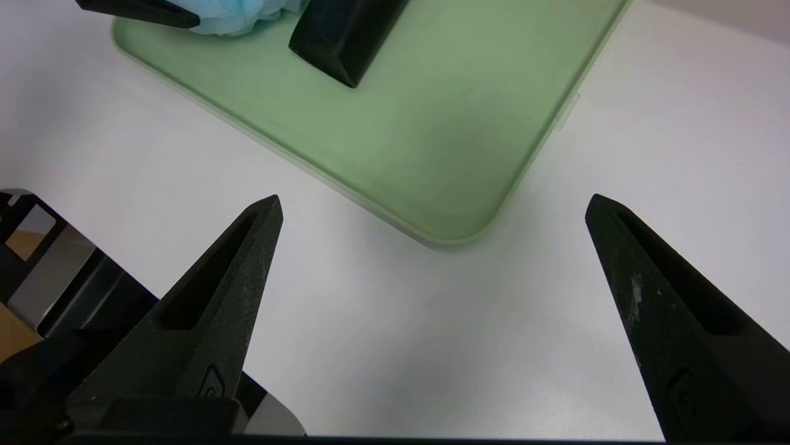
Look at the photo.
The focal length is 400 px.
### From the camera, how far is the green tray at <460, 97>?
About 28.7 cm.

